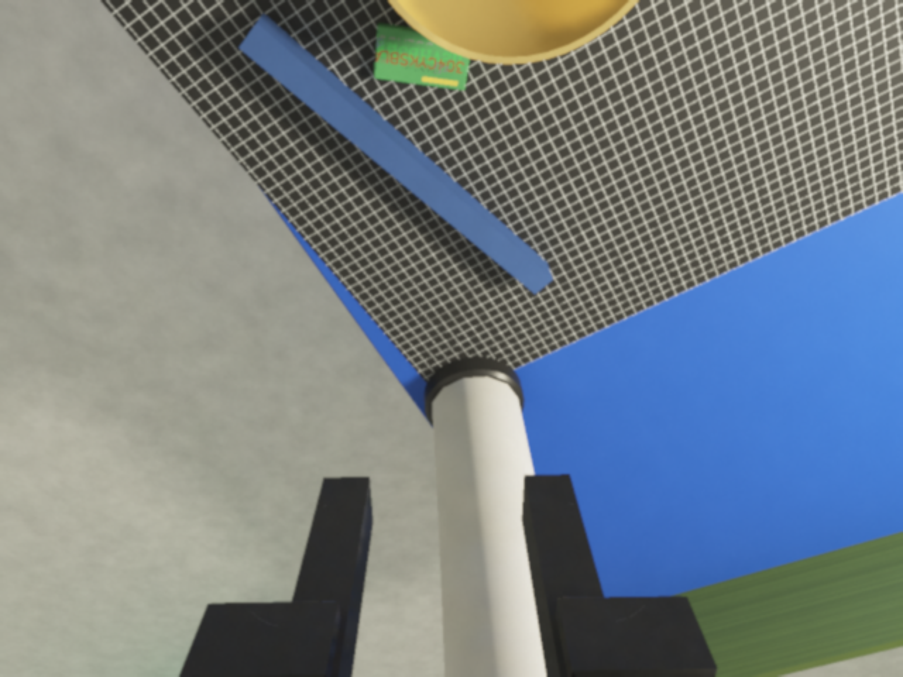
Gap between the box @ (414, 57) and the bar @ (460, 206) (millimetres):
17 mm
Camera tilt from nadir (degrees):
40 degrees
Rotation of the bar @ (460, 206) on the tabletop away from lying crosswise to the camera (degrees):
44 degrees
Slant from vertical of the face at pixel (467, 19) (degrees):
32 degrees
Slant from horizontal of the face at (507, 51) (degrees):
71 degrees
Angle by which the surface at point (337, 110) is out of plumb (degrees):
90 degrees
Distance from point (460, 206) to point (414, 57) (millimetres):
99 mm
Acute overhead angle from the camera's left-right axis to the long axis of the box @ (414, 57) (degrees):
9 degrees
